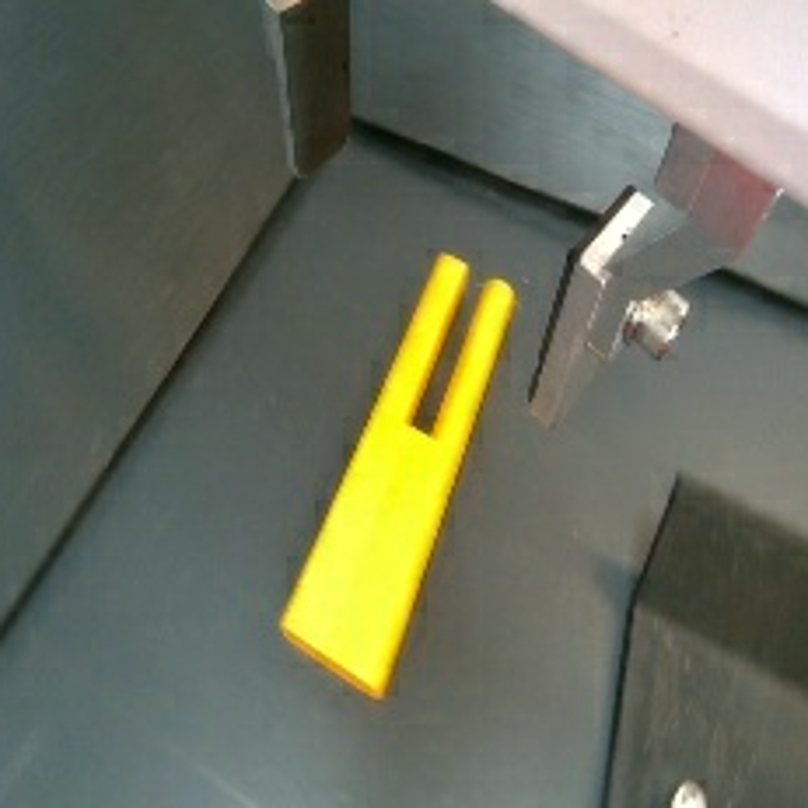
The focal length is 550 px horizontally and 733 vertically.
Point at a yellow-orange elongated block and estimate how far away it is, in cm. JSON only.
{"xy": [351, 606], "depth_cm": 19.4}
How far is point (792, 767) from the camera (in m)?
0.182
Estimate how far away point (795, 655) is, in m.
0.191
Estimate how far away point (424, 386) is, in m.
0.246
